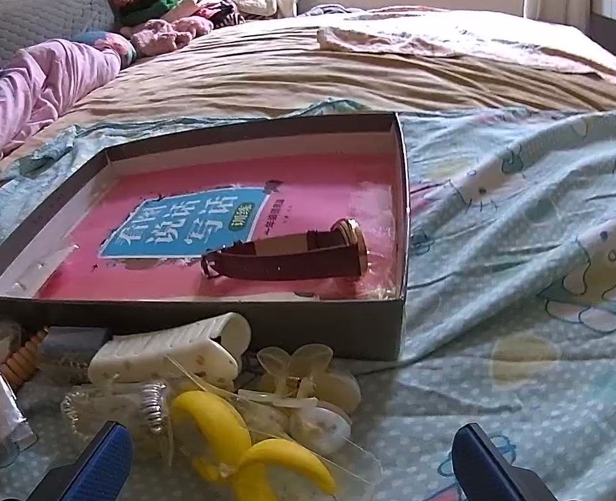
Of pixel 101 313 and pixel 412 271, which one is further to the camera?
pixel 412 271

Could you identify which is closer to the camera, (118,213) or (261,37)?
(118,213)

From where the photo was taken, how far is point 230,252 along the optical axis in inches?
8.96

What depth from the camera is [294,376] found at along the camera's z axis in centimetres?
14.7

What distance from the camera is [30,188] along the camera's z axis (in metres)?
0.476

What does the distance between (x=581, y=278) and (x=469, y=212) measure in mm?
88

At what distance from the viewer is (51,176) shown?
0.488 m

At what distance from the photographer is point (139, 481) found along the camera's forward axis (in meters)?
0.133

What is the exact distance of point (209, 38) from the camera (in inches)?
57.02

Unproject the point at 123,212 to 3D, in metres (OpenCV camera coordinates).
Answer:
(-0.161, -0.038, 0.325)

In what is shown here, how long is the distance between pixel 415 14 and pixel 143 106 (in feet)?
3.696

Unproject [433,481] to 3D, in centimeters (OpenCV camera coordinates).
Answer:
(4.7, 8.1, 12.1)

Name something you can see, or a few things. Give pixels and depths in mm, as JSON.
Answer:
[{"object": "brown-strap watch", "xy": [288, 256], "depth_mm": 196}, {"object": "bagged yellow hair clip", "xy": [256, 462], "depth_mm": 109}, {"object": "shallow grey box tray", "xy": [334, 332], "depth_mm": 164}]

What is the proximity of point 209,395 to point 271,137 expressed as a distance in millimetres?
271

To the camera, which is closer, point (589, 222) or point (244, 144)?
point (589, 222)

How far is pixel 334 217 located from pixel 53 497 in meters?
0.225

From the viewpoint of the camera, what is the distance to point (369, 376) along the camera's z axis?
168mm

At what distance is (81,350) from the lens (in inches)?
6.48
